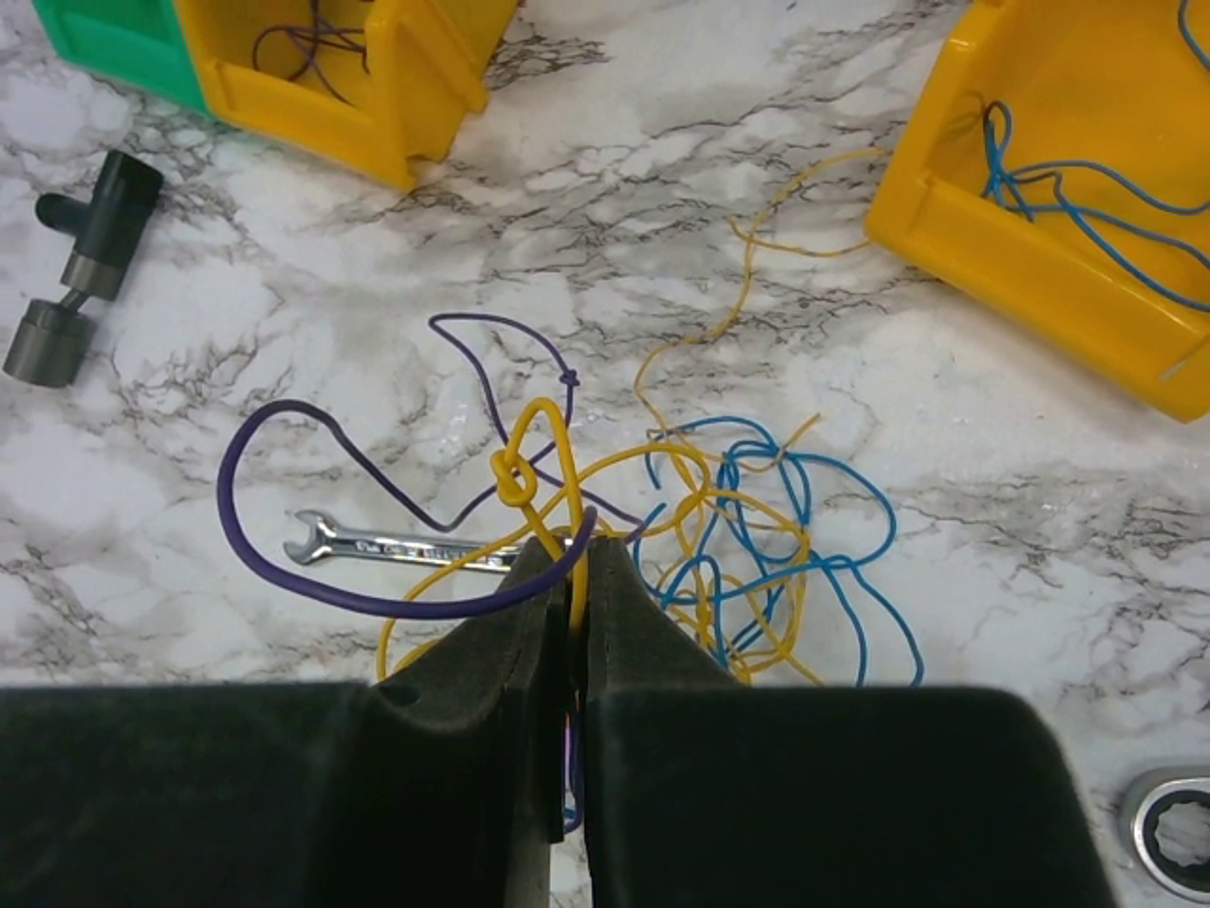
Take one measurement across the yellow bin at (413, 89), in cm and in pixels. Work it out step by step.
True size ≈ 13.2 cm
Edge pixels: (205, 95), (486, 95)
Size in the image = 486 − 205 = 281 px
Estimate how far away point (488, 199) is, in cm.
33.8
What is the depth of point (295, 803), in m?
0.031
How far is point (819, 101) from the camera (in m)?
0.299
